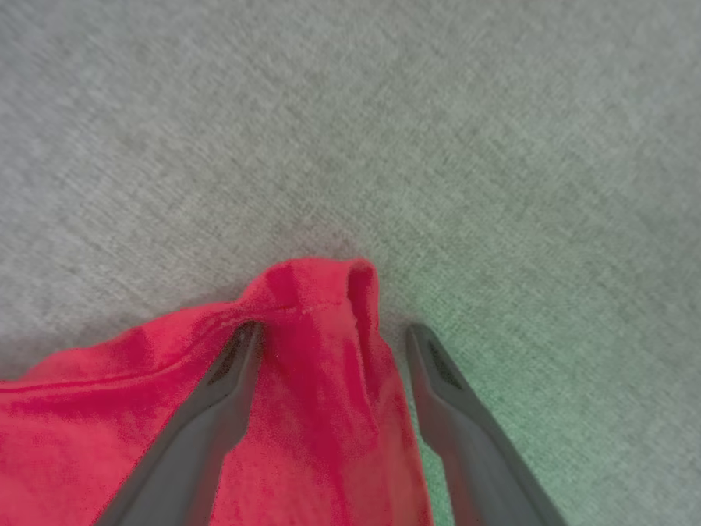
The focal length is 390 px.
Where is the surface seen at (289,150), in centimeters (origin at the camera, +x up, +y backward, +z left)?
(2.6, -9.1, 1.4)

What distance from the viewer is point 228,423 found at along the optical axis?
0.07 m

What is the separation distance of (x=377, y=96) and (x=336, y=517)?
108 mm

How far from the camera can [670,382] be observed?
11.7 centimetres

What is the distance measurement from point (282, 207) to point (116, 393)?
6.0 cm

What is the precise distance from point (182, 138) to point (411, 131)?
0.05 metres

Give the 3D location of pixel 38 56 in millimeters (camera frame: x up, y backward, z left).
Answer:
(46, -80, 69)

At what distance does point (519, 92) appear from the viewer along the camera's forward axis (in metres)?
0.10

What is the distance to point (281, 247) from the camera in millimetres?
92

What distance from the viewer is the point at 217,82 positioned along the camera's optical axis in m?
0.09

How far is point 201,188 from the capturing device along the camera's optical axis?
88 millimetres

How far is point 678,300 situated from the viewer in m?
0.11

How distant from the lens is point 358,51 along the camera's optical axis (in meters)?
0.09

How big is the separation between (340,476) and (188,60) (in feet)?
0.35

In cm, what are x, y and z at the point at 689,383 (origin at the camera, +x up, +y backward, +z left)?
(-3.6, -11.8, -10.1)

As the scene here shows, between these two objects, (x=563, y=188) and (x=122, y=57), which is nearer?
(x=122, y=57)

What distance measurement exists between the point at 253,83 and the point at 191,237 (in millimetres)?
38

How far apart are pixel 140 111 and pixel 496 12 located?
0.09 meters

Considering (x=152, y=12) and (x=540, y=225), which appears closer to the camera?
(x=152, y=12)

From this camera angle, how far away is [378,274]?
0.10m

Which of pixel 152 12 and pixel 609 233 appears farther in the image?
pixel 609 233
